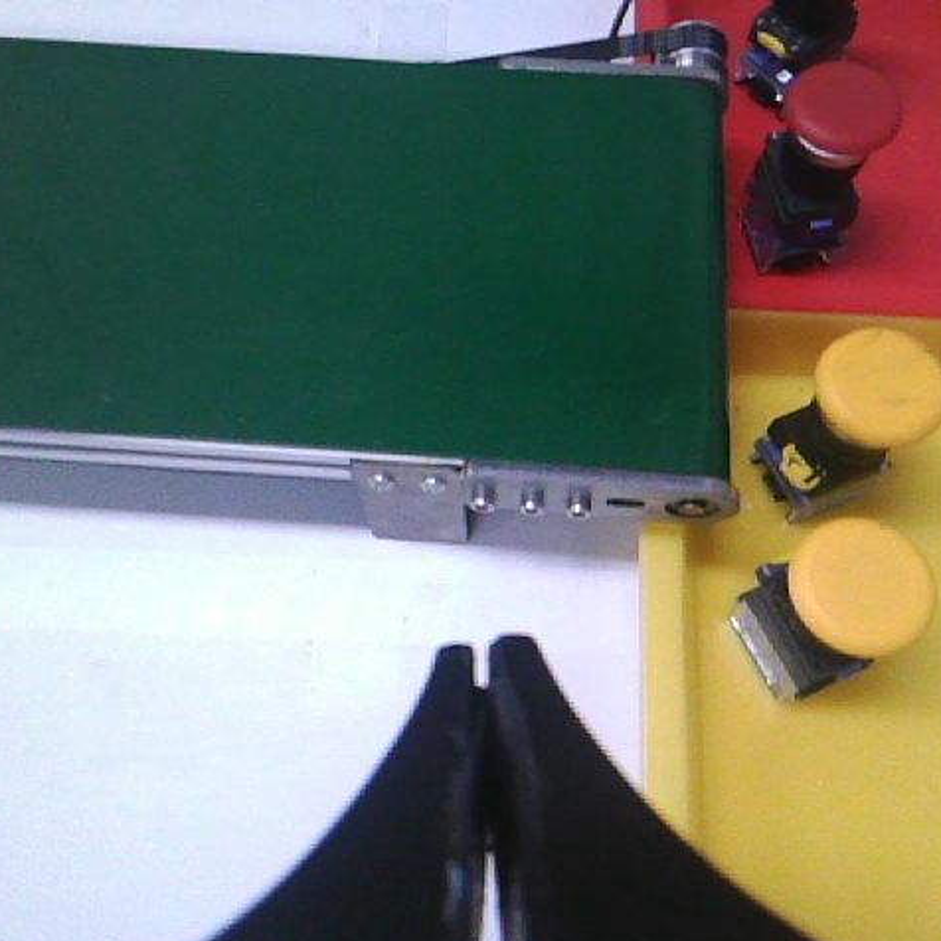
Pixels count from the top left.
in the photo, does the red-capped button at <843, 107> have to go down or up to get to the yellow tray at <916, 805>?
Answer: down
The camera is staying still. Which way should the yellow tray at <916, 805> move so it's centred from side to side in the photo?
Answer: left
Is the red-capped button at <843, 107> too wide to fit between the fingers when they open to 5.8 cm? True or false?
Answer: False
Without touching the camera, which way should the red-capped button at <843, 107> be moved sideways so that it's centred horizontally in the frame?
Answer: left
